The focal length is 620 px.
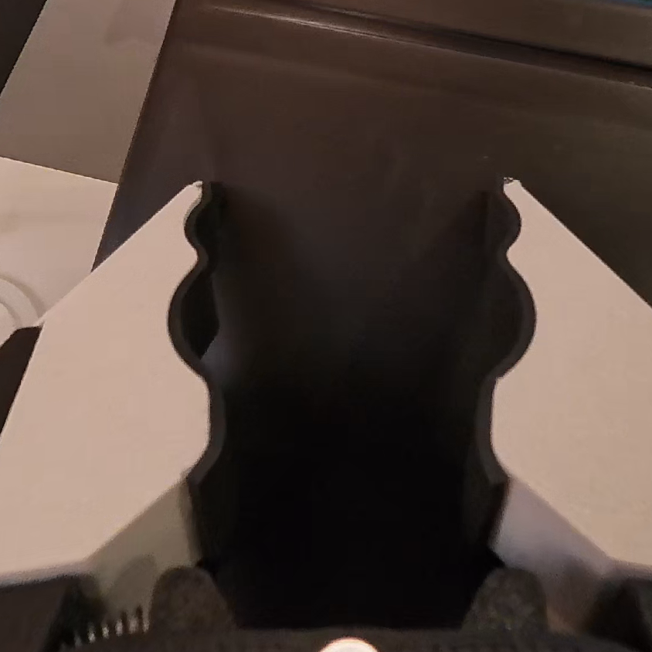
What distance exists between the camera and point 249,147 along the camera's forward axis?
5.97 inches

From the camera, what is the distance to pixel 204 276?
0.343ft

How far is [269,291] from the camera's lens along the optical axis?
0.148 metres

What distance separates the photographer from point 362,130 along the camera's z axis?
0.150 metres

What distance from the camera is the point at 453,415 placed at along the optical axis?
0.143 meters

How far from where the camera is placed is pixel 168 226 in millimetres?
114
